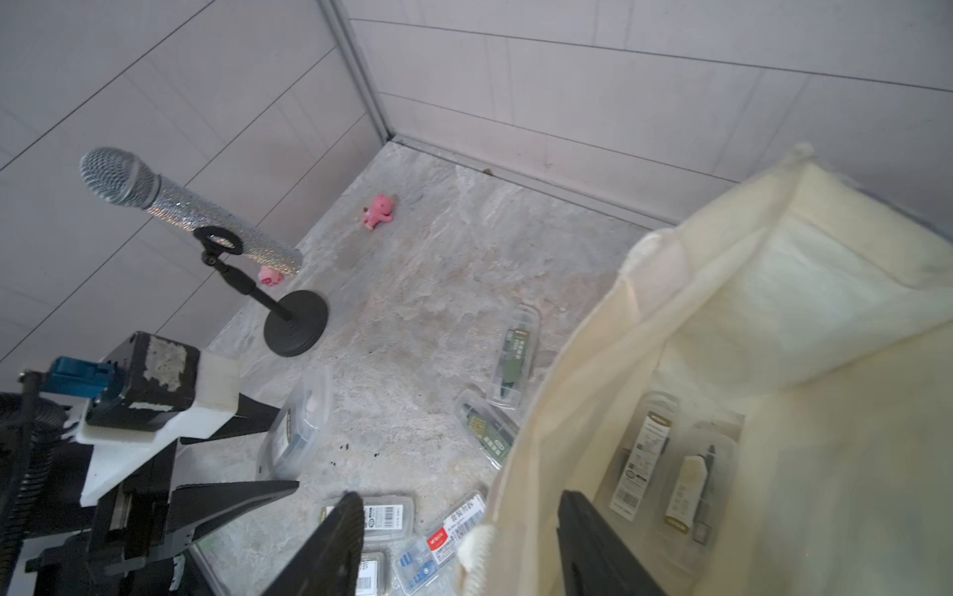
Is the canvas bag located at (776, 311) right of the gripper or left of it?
right

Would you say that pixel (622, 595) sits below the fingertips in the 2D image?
yes

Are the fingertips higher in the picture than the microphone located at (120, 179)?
no

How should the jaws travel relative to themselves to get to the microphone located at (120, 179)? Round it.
0.33 m to the left, 0.06 m up and 0.27 m forward

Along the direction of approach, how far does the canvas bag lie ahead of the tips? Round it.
about 0.14 m

